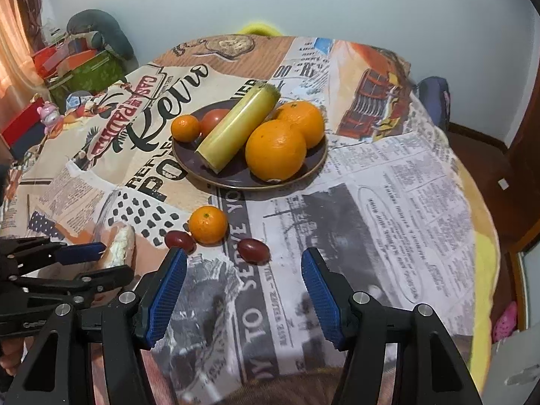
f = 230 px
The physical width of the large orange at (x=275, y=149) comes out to 5.8 cm.
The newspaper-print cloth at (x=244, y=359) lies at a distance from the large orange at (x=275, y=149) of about 17.7 cm.
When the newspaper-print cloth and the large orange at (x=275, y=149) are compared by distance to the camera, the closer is the newspaper-print cloth.
